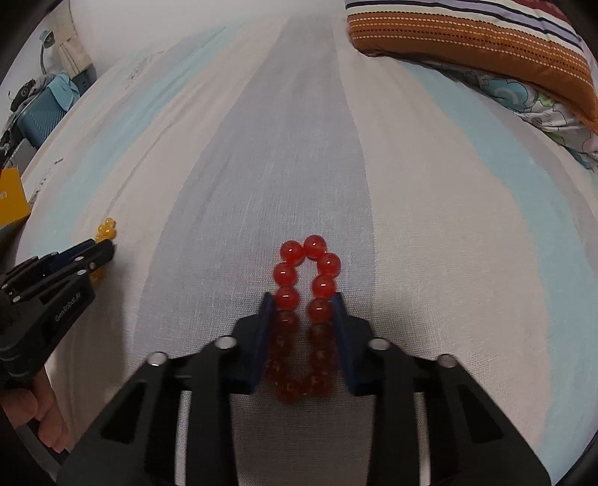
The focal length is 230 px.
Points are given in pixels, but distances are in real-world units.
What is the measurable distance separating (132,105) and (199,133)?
1.061ft

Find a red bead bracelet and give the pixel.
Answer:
(306, 262)

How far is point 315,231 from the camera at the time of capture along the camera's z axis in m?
0.143

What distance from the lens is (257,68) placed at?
0.324 meters

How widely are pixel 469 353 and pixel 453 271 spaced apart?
0.054 m

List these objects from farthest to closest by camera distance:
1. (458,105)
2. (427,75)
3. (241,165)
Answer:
(427,75) > (458,105) > (241,165)

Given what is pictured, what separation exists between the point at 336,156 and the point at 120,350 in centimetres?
21.9

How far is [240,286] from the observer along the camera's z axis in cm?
12.6

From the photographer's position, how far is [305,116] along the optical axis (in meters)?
0.218

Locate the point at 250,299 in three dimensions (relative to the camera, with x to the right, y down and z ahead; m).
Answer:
(-0.030, 0.031, 0.123)

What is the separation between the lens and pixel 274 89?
0.870ft

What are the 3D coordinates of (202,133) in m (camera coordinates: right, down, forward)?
(-0.114, -0.122, 0.216)

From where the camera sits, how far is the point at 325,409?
0.304ft

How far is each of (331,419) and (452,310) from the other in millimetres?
91

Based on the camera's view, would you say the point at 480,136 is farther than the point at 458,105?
No

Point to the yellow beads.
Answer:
(105, 228)

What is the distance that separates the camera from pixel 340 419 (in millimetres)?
89

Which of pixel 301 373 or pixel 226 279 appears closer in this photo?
pixel 301 373

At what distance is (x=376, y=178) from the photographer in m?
0.165
